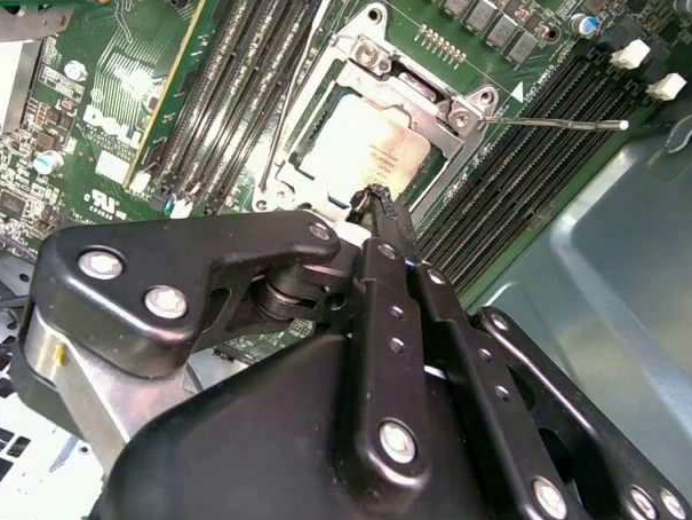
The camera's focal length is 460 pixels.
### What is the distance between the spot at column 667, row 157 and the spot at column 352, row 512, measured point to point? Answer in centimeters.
19.0 cm or so.

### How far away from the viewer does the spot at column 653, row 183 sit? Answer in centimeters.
Estimated at 17.9 cm.

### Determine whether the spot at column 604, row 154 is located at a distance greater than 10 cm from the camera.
yes

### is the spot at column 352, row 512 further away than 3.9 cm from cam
yes

